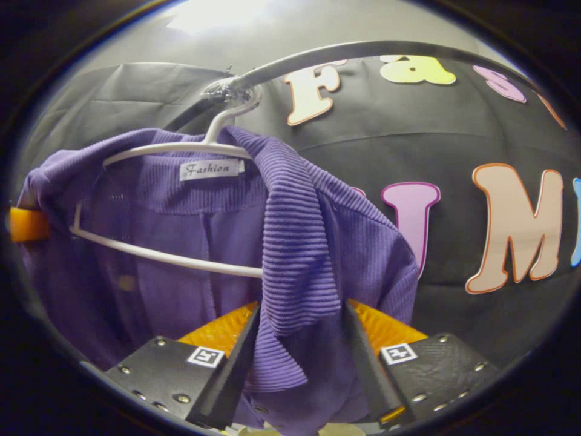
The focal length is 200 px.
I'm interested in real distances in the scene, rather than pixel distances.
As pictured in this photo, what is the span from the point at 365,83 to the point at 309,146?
0.290 metres

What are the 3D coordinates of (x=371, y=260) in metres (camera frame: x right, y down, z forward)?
(0.061, 0.036, 0.135)

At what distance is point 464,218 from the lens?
0.898 feet

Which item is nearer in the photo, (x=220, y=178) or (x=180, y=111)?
(x=220, y=178)

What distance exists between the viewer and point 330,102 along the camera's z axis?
462mm

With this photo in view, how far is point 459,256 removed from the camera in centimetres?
27.9

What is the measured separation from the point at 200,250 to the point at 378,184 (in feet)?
1.285

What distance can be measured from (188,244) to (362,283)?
13.9 centimetres

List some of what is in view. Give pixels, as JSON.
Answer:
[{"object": "cardigan", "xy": [167, 290]}]

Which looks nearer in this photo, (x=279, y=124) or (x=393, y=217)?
(x=393, y=217)

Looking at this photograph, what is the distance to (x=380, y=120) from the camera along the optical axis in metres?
0.385

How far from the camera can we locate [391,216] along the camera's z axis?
384 mm

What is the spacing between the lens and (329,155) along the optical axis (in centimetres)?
47.3

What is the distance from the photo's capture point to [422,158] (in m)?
0.329

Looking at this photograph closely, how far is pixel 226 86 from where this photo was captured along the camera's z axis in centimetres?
13.1

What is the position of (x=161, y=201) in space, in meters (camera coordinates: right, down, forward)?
(-0.105, -0.016, 0.133)

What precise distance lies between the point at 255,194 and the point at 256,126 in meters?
0.599

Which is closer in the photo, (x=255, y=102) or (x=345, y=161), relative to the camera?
(x=255, y=102)
